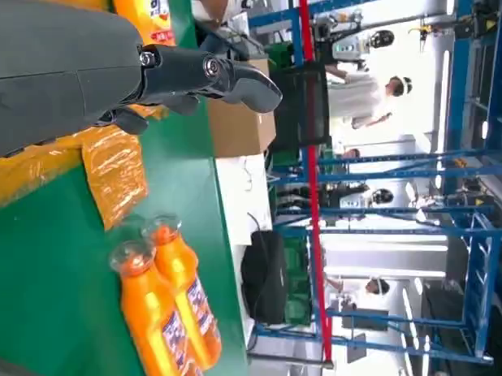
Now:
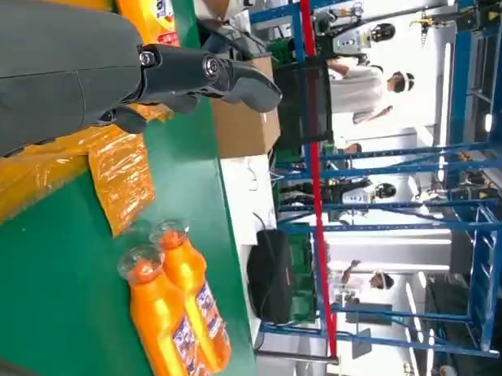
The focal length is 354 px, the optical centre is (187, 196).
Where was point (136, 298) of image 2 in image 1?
[127, 291]
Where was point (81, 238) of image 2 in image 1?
[73, 230]
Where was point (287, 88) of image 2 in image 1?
[285, 90]
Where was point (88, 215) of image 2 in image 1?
[80, 208]
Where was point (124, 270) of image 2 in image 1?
[115, 262]
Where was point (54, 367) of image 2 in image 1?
[43, 355]
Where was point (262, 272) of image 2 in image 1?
[256, 272]
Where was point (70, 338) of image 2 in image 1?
[59, 327]
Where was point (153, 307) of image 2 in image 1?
[143, 300]
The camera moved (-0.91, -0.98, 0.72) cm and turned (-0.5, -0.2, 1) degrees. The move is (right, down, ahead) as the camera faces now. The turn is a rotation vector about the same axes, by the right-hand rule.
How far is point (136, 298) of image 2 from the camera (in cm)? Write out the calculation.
Same point in image 1: (127, 291)
Lens distortion: small
Corrected for the turn = (127, 291) rotated by (0.5, 0.2, -1) degrees = (130, 289)
Shift in y = 289 - 298 = -9 px, too small to triangulate
Depth ≈ 45.2 cm
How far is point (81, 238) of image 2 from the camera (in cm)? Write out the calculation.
Same point in image 1: (73, 230)
Lens distortion: small
Corrected for the turn = (73, 230) rotated by (0.5, 0.2, -1) degrees = (75, 229)
Shift in y = 229 - 238 = -9 px, too small to triangulate
Depth ≈ 40.1 cm
